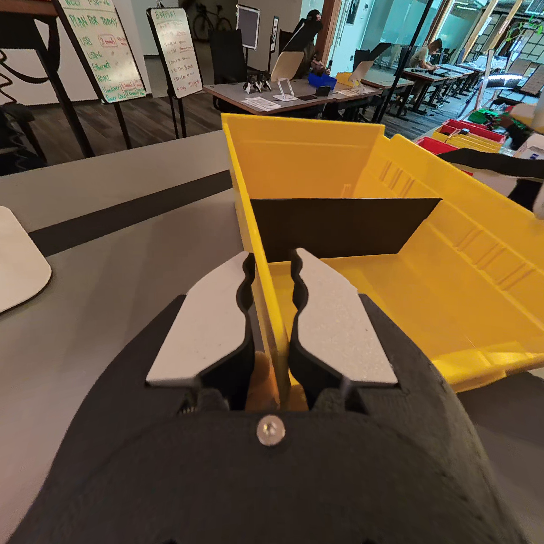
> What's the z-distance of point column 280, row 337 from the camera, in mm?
~97 mm
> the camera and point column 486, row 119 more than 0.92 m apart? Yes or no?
yes
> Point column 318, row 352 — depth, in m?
~0.070 m
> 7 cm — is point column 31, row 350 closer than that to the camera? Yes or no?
no
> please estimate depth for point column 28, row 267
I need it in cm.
~21.1 cm
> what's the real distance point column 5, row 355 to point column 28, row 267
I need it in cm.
~8.5 cm
